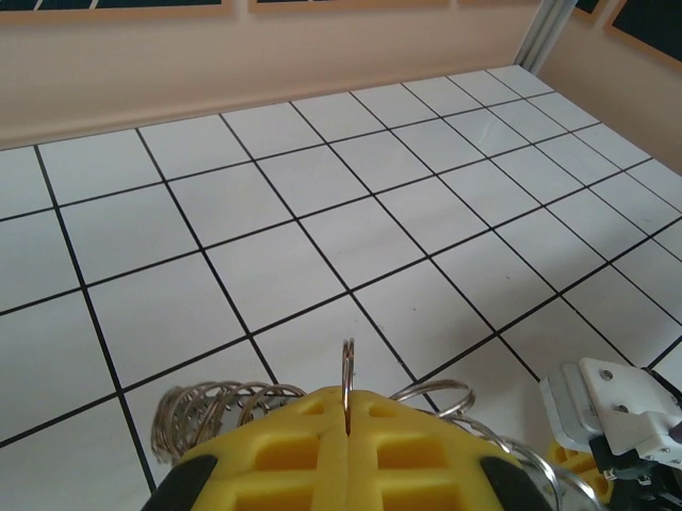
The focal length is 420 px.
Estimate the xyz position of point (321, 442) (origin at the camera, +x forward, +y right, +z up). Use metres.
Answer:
(0.069, -0.003, -0.030)

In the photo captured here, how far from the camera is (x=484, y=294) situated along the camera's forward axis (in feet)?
1.365

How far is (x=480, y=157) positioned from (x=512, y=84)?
26.6 centimetres

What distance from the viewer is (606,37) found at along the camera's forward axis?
725 mm

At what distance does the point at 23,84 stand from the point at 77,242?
196mm

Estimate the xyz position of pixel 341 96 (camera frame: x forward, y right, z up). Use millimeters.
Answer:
(608, 4, 234)

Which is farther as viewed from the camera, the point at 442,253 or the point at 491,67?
the point at 491,67

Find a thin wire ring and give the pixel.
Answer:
[348,367]

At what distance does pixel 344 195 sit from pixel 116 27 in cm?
29.5

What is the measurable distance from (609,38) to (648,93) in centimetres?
11.8

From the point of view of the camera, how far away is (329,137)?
1.761 ft

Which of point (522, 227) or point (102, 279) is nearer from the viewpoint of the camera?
point (102, 279)

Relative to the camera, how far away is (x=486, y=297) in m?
0.414

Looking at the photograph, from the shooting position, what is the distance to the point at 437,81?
69.4 cm

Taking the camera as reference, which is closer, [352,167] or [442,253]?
[442,253]

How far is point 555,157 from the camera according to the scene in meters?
0.610

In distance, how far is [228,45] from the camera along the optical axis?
0.509 m

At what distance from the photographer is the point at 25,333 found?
31.0 cm
